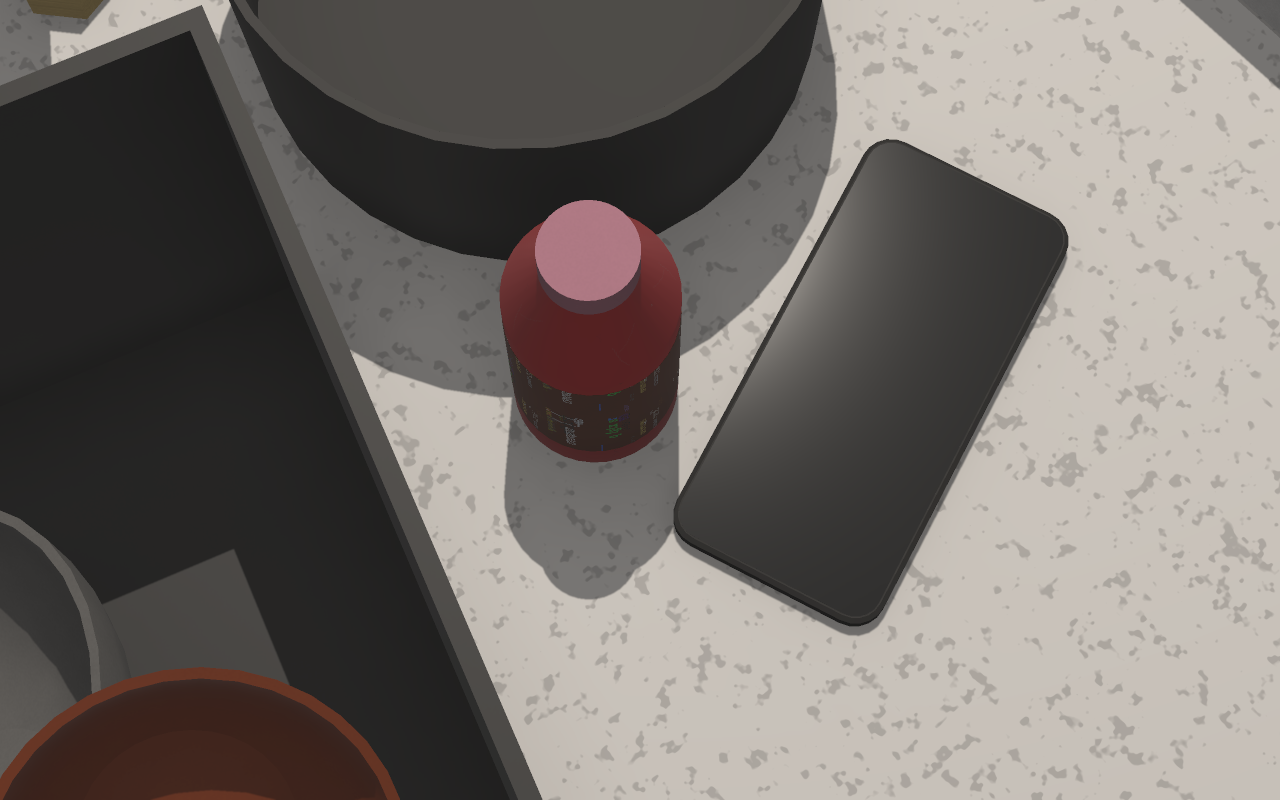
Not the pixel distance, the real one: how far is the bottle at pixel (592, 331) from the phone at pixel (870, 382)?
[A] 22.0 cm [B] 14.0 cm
B
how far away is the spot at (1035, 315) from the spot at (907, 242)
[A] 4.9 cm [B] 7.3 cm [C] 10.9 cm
A
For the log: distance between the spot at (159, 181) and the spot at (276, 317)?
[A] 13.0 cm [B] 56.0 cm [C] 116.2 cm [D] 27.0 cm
A
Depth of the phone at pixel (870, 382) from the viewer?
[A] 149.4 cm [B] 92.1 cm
B
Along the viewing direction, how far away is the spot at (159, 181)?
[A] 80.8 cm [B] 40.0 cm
A
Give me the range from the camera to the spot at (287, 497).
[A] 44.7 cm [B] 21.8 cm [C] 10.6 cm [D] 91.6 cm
D
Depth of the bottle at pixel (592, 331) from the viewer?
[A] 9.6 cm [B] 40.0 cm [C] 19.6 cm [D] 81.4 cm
D
